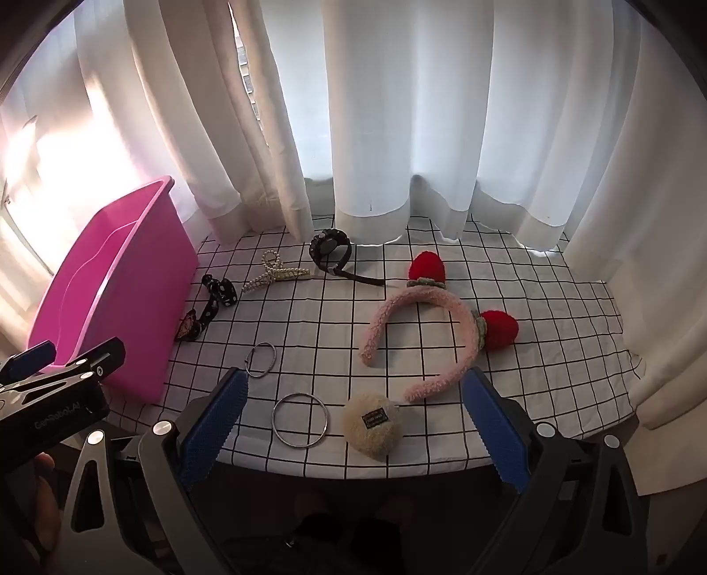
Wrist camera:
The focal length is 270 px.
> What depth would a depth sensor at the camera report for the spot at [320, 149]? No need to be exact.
42 centimetres
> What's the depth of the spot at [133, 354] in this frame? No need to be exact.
28 centimetres
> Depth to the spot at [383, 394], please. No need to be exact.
33 centimetres
